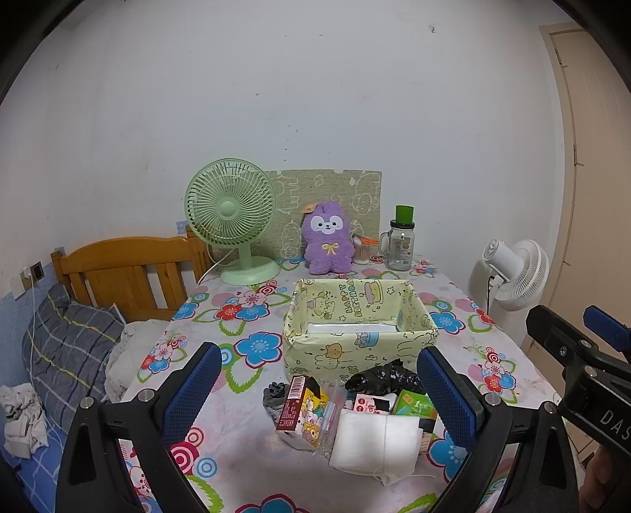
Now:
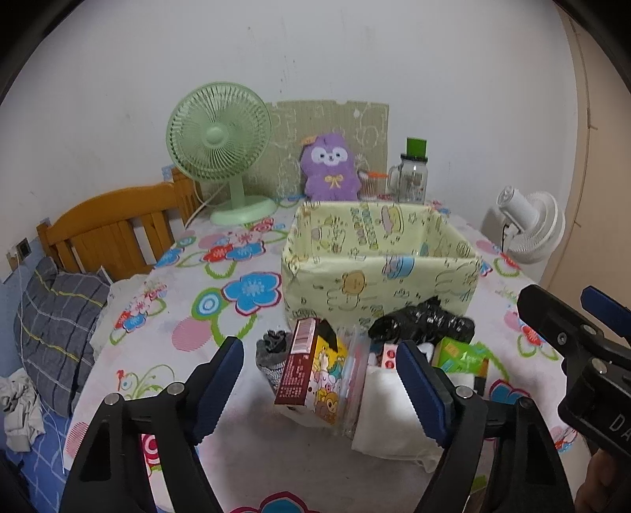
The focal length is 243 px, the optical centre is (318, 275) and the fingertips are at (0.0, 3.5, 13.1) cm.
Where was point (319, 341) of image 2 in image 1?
[307, 391]
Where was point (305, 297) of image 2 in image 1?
[299, 359]
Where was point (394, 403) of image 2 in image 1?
[361, 435]
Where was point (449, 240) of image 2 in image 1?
[417, 311]
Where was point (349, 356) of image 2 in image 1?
[330, 401]
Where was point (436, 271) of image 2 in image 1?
[397, 342]
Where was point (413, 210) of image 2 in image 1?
[392, 284]
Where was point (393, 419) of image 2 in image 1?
[359, 446]
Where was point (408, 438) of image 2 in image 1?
[369, 459]
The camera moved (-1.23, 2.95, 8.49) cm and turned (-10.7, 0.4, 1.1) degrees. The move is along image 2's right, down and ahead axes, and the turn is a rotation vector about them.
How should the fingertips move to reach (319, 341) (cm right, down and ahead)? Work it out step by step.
In image 1: (307, 391)
Lens distortion: too large to triangulate
Depth ≈ 16.7 cm
Right of the camera = (x − centre x) × depth / focal length = (319 − 318) × 16.7 / 243 = 0.1 cm
Down from the camera = (y − centre y) × depth / focal length = (341 − 275) × 16.7 / 243 = 4.5 cm
Offset = (right, down, depth) − fingertips = (0.1, 4.5, 16.7) − (0.0, 3.5, 13.1) = (0.1, 1.0, 3.6) cm
Would closing now pinch that exact spot? no
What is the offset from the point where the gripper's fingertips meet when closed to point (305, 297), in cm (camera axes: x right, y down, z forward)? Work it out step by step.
In image 1: (299, 359)
Lens distortion: too large to triangulate
Depth ≈ 21.5 cm
Right of the camera = (x − centre x) × depth / focal length = (305 − 318) × 21.5 / 243 = -1.2 cm
Down from the camera = (y − centre y) × depth / focal length = (297 − 275) × 21.5 / 243 = 1.9 cm
Offset = (right, down, depth) − fingertips = (-1.2, 1.9, 21.5) − (0.0, 3.5, 13.1) = (-1.2, -1.6, 8.4) cm
Would closing now pinch that exact spot? no
